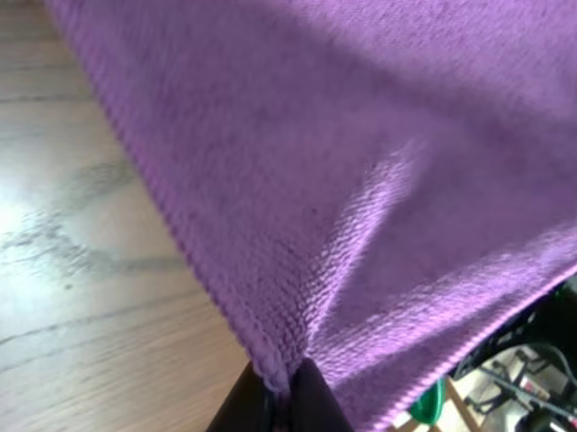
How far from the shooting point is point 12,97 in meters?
0.125

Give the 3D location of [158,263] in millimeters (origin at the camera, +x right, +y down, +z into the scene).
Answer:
(-52, 19, 184)

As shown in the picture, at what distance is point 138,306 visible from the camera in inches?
7.43

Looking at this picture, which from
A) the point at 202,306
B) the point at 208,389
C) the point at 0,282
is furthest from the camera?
the point at 208,389

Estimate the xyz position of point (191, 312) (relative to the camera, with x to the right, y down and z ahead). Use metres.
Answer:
(-0.044, 0.043, 0.208)

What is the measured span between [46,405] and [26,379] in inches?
0.77

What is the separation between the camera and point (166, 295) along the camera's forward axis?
19.4cm

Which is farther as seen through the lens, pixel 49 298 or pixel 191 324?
pixel 191 324

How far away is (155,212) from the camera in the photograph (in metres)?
0.171

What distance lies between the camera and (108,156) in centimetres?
15.0

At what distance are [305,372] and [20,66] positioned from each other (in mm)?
109

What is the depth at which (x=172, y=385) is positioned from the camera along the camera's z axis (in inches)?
8.87

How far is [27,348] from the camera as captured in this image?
16.8 cm

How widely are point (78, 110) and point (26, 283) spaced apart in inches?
2.49

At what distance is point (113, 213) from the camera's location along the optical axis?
0.161m

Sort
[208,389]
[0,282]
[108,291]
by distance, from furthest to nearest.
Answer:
[208,389] → [108,291] → [0,282]

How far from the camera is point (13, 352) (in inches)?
6.52

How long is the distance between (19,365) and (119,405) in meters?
0.057

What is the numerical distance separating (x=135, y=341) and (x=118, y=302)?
0.025 meters

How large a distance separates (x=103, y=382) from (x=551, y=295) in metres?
0.358

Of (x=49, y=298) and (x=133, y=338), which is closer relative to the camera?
(x=49, y=298)

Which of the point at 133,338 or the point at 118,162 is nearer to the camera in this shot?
the point at 118,162

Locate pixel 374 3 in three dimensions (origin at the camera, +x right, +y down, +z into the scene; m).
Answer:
(0.027, -0.066, 0.144)
